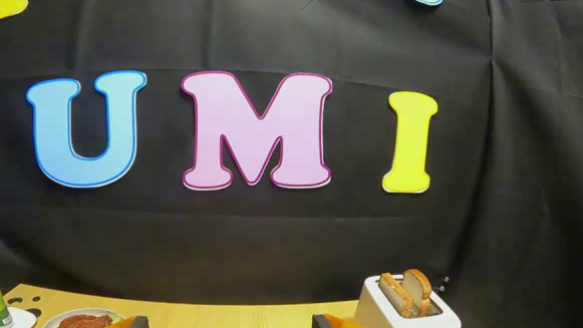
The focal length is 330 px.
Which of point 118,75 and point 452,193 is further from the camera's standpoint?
point 452,193

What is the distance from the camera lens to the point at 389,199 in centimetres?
81.0

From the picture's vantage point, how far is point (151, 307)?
0.690m

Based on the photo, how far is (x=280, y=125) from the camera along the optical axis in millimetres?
742

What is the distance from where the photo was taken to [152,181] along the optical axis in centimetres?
71.1

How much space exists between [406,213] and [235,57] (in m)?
0.610

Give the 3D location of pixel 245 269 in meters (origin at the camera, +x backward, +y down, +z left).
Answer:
(-0.769, 0.298, 0.109)

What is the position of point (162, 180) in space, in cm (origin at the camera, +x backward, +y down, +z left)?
(-71.4, 3.9, 29.6)

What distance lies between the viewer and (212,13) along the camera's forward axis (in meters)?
0.691

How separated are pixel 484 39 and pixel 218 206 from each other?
97.0 cm

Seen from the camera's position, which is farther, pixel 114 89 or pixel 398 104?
pixel 398 104

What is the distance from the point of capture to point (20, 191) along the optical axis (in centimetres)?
65.3

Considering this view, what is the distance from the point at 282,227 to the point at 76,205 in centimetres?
52.1

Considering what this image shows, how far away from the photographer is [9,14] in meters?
0.582

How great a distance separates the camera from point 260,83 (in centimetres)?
72.7

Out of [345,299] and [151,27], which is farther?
[345,299]

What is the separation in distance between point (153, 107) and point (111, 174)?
20.5cm

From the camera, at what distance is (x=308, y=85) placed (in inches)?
29.31

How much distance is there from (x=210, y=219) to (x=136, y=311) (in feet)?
1.076

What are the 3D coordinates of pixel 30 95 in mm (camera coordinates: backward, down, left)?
(-629, -223, 646)

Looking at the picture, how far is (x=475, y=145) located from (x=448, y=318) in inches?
24.76
